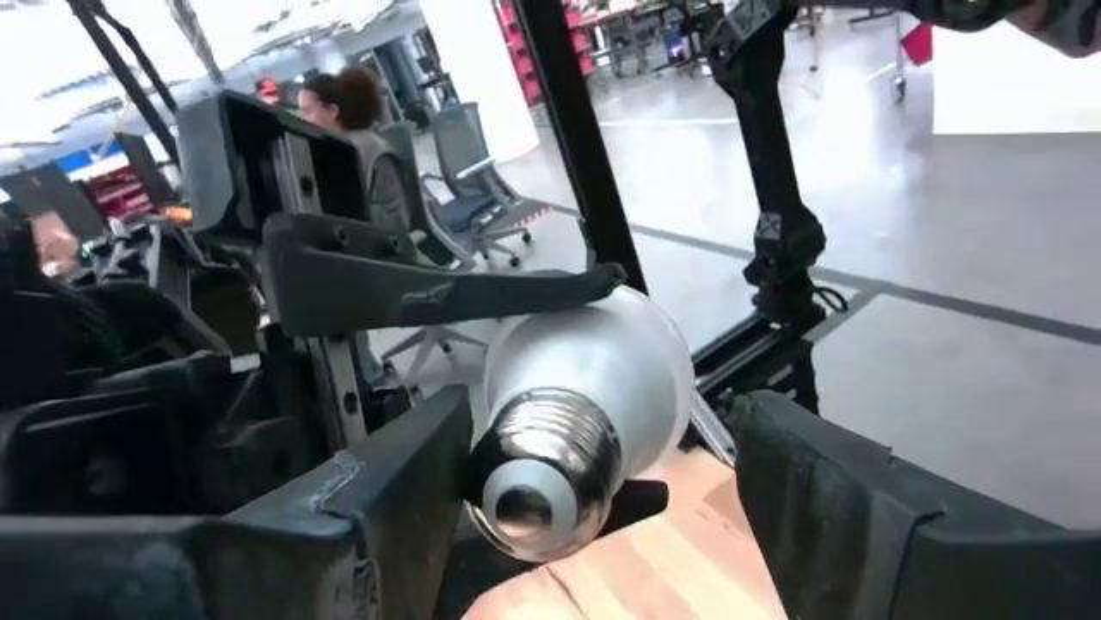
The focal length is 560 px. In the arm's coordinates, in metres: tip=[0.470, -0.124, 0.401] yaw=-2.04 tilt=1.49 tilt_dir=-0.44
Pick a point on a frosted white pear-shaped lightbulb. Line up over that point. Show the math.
Frosted white pear-shaped lightbulb: at (590, 378)
Spot straight below the gripper: (605, 412)
Offset right in the image ≈ -0.002 m
Offset up in the image ≈ 0.006 m
Image right, in the arm's axes = (cos(yaw), sin(yaw)) = (cos(-2.04), sin(-2.04)) = (-0.452, -0.892)
Image up, in the arm's axes = (-sin(yaw), cos(yaw)) = (0.892, -0.452)
Move = offset right × image right + offset up × image up = -0.002 × (-0.452, -0.892) + 0.006 × (0.892, -0.452) = (0.006, -0.001) m
Target = tip + move = (0.470, -0.124) + (0.006, -0.001) = (0.476, -0.125) m
Distance to move = √(0.006² + (-0.001)²) = 0.006 m
Lined up to begin with (within 0.02 m)? 0.006 < 0.02, so yes
